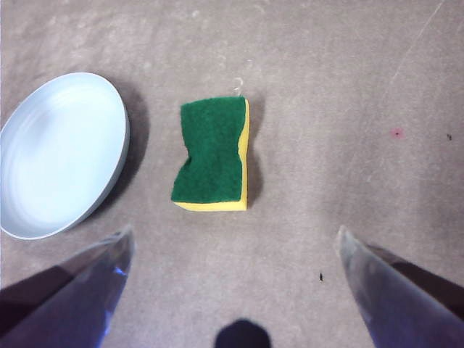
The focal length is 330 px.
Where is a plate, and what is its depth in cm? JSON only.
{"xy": [61, 152], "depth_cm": 39.0}
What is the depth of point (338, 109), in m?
0.294
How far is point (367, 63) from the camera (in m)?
0.298
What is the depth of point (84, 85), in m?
0.396
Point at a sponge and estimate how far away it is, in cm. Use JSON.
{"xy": [212, 154], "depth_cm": 28.6}
